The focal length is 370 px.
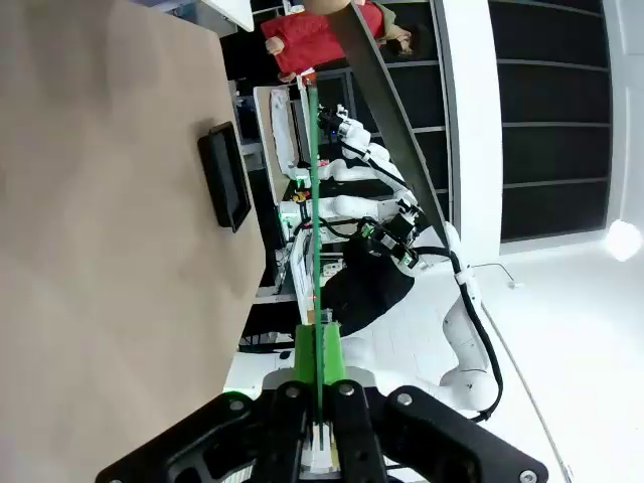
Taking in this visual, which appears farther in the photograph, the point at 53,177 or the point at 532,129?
the point at 532,129

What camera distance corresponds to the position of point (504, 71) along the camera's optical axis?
12.730 feet

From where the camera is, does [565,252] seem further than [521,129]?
Yes

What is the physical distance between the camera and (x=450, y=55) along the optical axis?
3.76 m

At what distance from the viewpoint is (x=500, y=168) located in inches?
170.58

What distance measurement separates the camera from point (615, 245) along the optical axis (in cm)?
235.2

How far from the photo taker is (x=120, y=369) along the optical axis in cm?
30.9

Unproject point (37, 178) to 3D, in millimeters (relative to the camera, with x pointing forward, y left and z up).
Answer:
(225, 227, 55)

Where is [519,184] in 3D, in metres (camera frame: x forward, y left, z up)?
(4.586, -2.809, 0.884)

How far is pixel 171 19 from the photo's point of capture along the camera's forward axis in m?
0.47

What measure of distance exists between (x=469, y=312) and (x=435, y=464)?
85.9cm

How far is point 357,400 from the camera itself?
3.98 inches

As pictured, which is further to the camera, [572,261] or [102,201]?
[572,261]

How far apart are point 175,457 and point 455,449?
7.4 centimetres

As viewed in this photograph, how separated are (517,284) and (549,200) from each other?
5.044 feet

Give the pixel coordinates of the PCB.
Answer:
(317, 220)

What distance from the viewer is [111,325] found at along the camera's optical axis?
0.31m

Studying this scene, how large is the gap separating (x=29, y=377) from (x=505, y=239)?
5649 millimetres
